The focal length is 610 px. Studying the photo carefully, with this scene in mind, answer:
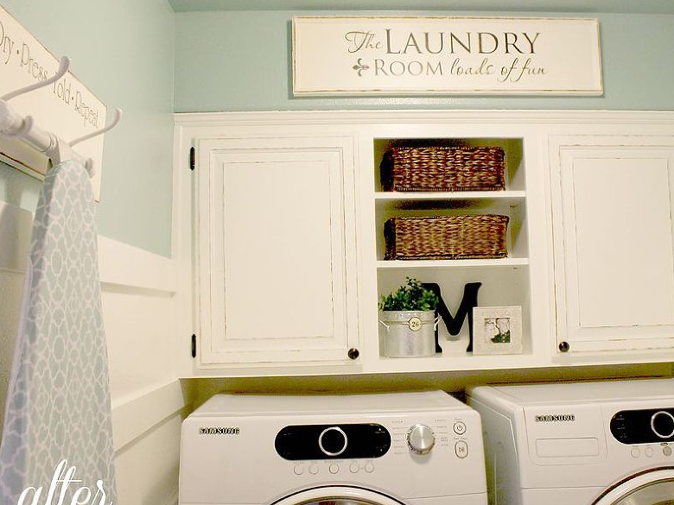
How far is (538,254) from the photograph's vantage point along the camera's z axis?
6.49 feet

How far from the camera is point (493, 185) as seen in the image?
6.57 feet

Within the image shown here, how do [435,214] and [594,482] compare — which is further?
[435,214]

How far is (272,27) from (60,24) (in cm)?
102

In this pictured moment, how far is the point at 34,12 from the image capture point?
1093mm

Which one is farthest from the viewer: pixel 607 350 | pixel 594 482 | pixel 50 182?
pixel 607 350

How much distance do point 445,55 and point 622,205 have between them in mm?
785

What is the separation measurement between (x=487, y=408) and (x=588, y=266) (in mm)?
583

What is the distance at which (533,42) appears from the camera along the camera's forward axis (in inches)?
82.0

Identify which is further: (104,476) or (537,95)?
(537,95)

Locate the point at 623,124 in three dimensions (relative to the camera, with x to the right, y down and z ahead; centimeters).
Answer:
(101, -45, 208)

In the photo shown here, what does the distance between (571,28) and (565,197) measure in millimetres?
619

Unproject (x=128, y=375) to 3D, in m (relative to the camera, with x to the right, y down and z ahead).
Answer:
(-0.52, 0.31, 1.56)

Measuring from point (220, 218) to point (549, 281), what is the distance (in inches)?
42.8

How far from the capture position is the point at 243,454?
156 centimetres

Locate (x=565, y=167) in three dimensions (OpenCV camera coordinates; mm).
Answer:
(766, -287, 1993)

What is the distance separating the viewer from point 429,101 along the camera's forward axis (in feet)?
6.82

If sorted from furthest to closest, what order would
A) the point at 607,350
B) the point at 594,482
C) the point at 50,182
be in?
1. the point at 607,350
2. the point at 594,482
3. the point at 50,182

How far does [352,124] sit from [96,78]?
2.90 ft

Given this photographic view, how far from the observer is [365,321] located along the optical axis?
6.39 ft

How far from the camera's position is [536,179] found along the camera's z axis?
6.55 ft

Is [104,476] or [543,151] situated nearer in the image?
[104,476]

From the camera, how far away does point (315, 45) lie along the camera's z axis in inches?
81.3
